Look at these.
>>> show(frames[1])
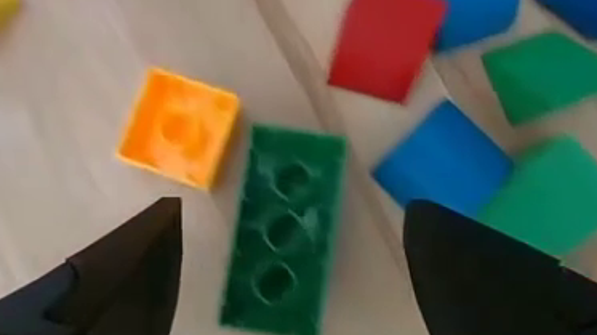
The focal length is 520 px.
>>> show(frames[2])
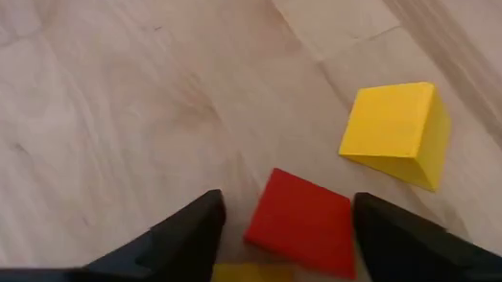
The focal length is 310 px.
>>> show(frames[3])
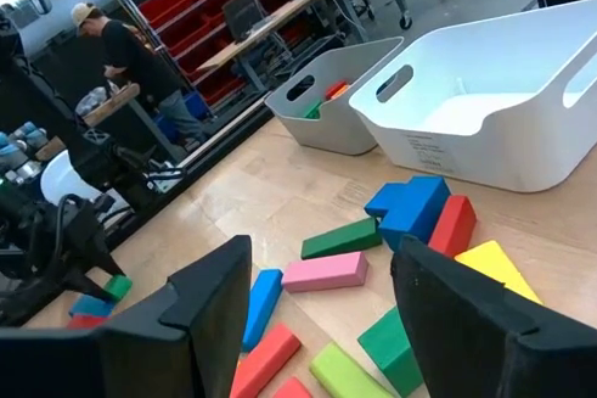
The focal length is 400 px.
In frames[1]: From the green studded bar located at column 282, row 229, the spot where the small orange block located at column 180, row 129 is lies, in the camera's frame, 3.3 centimetres to the left, 3.1 centimetres up and 1.5 centimetres forward.
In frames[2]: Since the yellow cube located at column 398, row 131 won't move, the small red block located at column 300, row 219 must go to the right in the image to meet it.
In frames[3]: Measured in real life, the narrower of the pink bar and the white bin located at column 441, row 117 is the pink bar.
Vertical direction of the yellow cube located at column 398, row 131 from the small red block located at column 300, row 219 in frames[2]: up
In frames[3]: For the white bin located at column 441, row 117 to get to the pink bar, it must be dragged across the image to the left.
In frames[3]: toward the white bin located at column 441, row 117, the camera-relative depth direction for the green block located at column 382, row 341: farther
